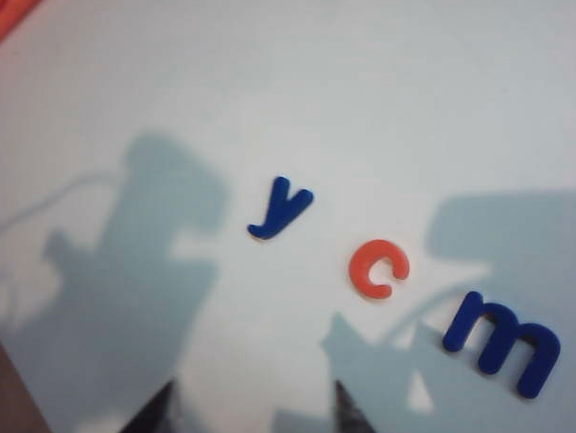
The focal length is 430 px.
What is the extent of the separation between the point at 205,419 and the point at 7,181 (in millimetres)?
262

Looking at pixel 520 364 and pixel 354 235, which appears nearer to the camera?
pixel 520 364

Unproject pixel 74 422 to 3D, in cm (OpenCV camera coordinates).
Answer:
(-12.0, 11.5, 24.5)

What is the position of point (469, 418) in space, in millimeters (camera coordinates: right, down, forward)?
(63, 70, 148)

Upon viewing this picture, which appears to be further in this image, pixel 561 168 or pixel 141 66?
pixel 141 66

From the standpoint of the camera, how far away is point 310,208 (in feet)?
0.66

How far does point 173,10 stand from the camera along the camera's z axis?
0.29 metres

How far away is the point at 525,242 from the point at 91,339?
0.23m

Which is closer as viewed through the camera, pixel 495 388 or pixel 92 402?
pixel 495 388

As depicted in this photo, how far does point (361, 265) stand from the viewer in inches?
7.03

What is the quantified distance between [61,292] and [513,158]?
267mm

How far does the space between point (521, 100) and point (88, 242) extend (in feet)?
0.82

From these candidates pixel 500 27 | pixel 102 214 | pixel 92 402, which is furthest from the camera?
pixel 102 214

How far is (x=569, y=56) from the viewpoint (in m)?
0.16

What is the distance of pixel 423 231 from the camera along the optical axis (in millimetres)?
171

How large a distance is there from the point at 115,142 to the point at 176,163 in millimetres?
61

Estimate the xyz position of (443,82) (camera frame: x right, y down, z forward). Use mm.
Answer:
(66, -57, 182)

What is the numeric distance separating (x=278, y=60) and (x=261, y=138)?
4.5 cm

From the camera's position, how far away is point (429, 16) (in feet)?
0.63

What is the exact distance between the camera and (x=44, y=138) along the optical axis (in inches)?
13.00

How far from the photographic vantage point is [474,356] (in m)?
0.15

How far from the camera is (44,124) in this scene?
0.34m

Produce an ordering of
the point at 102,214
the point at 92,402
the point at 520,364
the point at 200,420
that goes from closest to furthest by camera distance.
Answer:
1. the point at 520,364
2. the point at 200,420
3. the point at 92,402
4. the point at 102,214
